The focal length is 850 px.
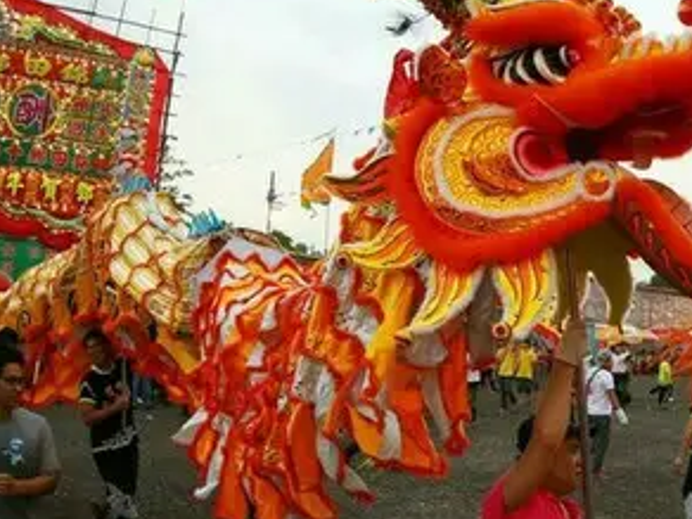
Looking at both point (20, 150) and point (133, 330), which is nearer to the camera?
point (133, 330)

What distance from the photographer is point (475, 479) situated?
8903 millimetres

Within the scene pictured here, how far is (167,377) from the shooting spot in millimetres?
6338

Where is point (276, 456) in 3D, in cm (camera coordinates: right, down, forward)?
(-28, 81, 354)

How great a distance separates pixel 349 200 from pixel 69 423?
1012 centimetres

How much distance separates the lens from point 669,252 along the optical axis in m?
2.54

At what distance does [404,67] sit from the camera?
3365 mm

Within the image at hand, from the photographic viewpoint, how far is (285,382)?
3566 millimetres

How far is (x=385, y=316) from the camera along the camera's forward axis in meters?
3.03

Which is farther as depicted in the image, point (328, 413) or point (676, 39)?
point (328, 413)

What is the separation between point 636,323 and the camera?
31.4 m

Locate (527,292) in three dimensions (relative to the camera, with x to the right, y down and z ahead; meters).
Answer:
(0.55, 0.10, 2.55)

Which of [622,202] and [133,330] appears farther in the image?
[133,330]

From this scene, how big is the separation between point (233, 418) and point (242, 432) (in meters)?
0.21

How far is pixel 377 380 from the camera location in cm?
302

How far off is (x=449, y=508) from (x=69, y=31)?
15319 mm

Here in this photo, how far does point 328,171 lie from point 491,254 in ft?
4.10

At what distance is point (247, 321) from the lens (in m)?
3.99

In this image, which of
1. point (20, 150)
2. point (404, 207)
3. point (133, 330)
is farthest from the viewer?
point (20, 150)

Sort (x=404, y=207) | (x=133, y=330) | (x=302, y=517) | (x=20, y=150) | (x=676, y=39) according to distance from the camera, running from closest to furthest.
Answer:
(x=676, y=39) < (x=404, y=207) < (x=302, y=517) < (x=133, y=330) < (x=20, y=150)

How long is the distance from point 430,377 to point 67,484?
607cm

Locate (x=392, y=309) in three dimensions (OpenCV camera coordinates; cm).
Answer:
(17, 18, 303)

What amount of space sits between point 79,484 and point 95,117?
1231 cm
